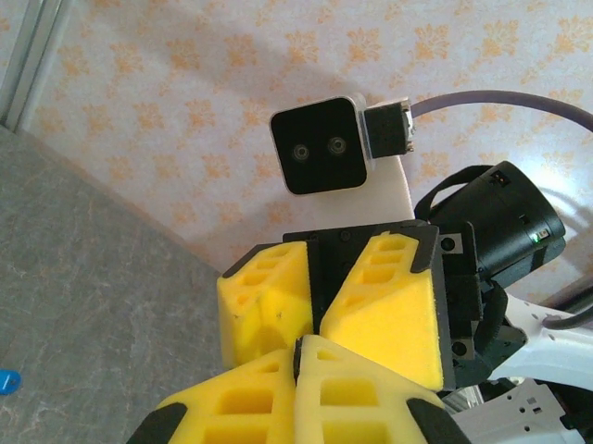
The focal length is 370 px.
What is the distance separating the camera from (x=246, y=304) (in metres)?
0.108

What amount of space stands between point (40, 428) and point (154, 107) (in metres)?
0.478

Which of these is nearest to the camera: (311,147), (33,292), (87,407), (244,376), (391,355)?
(244,376)

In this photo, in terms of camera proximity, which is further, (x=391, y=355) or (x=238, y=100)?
(x=238, y=100)

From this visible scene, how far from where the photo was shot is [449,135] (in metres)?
0.581

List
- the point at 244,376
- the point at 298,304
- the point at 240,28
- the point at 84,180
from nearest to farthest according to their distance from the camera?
the point at 244,376 → the point at 298,304 → the point at 240,28 → the point at 84,180

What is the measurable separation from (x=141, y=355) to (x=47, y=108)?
0.472m

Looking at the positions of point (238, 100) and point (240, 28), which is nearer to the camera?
point (240, 28)

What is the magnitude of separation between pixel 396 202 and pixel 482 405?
392 mm

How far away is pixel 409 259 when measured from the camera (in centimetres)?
11.4

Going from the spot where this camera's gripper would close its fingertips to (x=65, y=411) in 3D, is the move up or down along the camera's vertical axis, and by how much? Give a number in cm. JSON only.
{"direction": "down", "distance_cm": 17.1}

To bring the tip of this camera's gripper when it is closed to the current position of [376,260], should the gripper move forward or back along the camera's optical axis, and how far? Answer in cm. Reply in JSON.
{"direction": "forward", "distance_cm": 2.8}

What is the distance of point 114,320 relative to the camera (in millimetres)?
502

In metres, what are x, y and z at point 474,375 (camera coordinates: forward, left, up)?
(0.247, -0.125, -0.104)

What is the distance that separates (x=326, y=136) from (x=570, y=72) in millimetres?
549

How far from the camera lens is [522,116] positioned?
554 mm

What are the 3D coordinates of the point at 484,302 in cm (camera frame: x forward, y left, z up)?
(24.1, -12.8, -5.3)

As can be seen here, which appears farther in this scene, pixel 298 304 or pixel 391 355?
pixel 298 304

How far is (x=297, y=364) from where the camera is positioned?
77mm

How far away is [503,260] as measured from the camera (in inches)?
8.47

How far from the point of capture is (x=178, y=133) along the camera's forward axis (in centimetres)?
63.6

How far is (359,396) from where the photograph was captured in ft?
0.234

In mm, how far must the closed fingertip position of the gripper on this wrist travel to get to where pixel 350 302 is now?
20

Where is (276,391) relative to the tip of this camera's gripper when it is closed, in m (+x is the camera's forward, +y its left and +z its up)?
(-0.026, 0.004, 0.003)

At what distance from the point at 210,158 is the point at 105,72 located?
21.9 cm

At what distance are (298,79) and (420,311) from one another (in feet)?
1.754

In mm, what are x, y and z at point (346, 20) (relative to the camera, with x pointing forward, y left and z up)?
(524, -78, 293)
